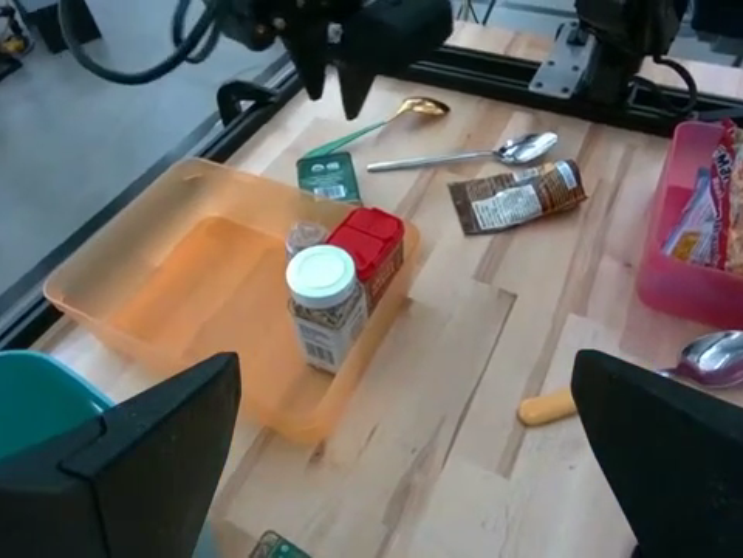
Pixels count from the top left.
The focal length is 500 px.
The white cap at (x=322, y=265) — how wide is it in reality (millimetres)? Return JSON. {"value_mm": 44}
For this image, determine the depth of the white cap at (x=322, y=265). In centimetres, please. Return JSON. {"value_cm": 32.9}
